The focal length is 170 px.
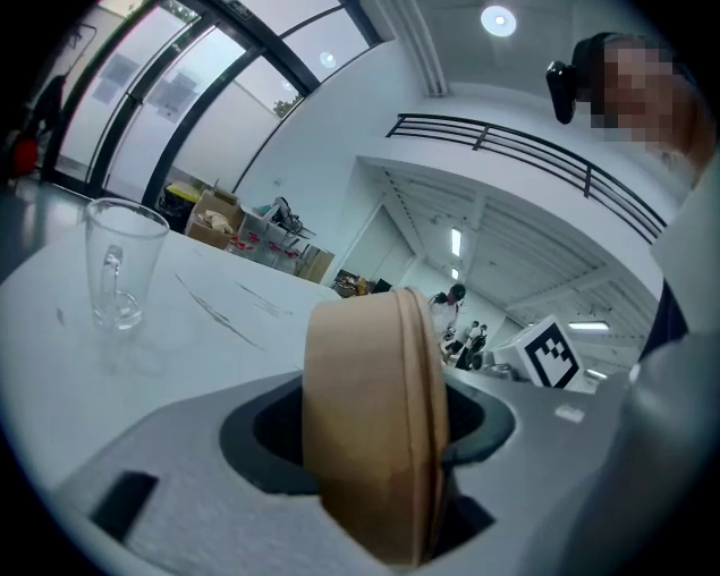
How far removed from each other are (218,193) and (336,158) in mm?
1763

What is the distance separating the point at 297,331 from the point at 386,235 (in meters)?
4.357

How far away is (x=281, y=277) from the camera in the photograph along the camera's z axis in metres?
0.471

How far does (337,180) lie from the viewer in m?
2.516

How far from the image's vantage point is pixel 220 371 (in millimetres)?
135

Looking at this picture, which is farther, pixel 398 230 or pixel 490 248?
pixel 398 230

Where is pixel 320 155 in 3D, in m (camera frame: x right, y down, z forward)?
(-0.586, -1.932, 2.107)

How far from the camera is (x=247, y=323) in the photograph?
22.2cm

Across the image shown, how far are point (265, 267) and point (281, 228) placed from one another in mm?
1481

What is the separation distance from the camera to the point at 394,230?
4450 millimetres

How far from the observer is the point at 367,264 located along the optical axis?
4462mm

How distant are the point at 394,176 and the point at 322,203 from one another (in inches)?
59.22

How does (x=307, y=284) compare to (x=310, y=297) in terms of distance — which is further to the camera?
(x=307, y=284)

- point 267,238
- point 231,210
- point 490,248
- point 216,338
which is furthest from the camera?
point 490,248

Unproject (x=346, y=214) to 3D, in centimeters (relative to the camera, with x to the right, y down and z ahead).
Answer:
(-25.5, -136.1, 302.9)

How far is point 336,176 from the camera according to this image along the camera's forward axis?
2.455 meters

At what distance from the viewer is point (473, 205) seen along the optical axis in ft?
7.188
